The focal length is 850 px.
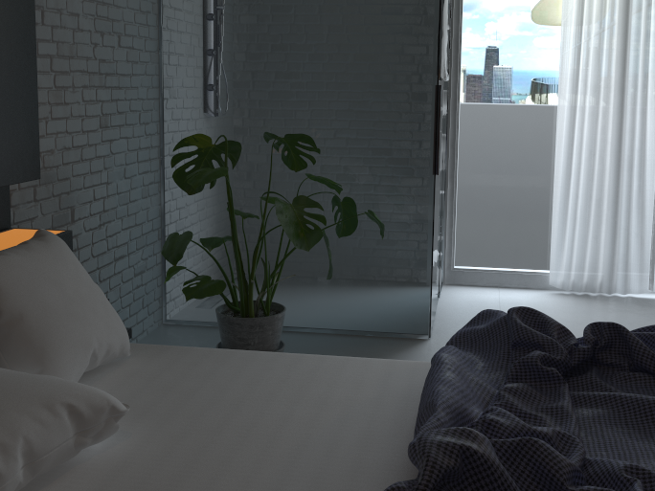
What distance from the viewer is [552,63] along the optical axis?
5.10m

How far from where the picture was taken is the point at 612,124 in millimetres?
5020

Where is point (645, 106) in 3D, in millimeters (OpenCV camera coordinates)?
(1886, -821, 4886)

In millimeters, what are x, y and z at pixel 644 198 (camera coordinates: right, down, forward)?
(1929, -284, 5042)

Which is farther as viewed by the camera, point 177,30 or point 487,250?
point 487,250

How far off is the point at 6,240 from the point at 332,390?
3.68 feet

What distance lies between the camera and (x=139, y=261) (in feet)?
13.7

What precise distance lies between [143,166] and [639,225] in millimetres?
2935

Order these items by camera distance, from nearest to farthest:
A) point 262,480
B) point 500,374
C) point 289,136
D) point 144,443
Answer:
point 262,480 < point 144,443 < point 500,374 < point 289,136

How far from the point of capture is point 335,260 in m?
4.29

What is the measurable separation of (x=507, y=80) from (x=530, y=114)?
0.26 meters

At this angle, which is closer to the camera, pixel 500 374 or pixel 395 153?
pixel 500 374

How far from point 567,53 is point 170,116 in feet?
7.80

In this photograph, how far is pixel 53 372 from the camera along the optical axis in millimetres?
2152

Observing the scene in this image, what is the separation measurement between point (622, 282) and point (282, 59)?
254 cm

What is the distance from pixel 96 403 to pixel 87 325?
0.45 m

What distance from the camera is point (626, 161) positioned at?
5025 millimetres

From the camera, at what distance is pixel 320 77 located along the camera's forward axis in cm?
413

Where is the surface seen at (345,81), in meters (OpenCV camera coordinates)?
(0.09, -0.80, 4.11)

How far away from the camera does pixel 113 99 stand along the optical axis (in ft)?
12.4

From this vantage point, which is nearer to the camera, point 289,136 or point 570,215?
point 289,136

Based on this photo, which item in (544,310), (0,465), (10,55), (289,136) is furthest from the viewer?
(544,310)

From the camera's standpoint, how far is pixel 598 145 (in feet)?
16.5
